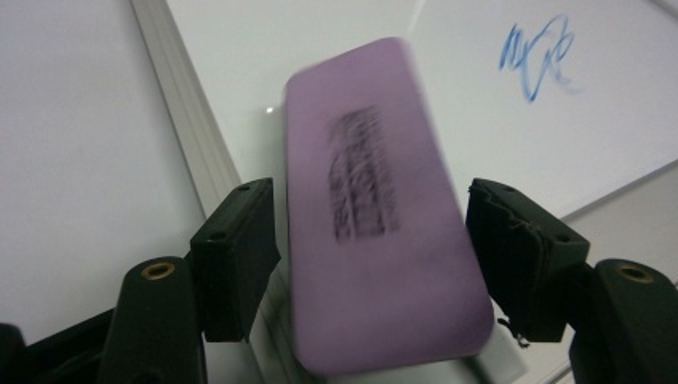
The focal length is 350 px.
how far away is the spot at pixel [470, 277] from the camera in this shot 3.2 inches.
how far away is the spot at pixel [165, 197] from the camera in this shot 5.4 inches.
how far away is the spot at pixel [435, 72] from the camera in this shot 8.2 inches.
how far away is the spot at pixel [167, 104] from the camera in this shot 6.3 inches.
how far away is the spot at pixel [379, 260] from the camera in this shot 3.4 inches.
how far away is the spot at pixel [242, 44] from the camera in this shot 7.4 inches.
